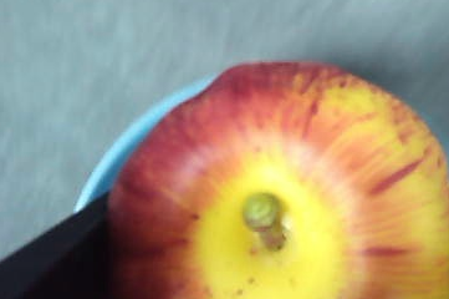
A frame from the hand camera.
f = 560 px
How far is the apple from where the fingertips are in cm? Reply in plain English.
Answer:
The Euclidean distance from the gripper fingertips to the apple is 2.9 cm.
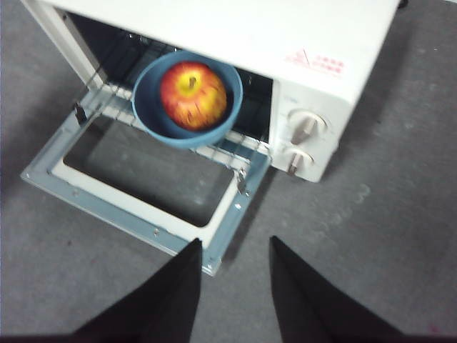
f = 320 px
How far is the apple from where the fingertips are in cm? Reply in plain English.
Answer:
The Euclidean distance from the gripper fingertips to the apple is 24.3 cm.
